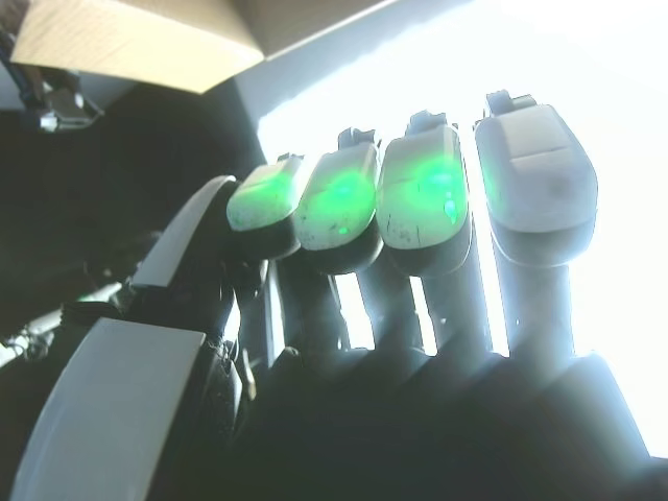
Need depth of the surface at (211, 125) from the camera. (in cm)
68.4 centimeters

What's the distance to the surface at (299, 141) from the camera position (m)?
0.626 meters

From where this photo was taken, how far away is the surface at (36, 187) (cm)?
64.0 centimeters

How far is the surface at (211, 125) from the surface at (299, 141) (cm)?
21.2 centimeters

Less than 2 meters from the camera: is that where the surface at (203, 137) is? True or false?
True

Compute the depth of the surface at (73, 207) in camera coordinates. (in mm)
693 millimeters

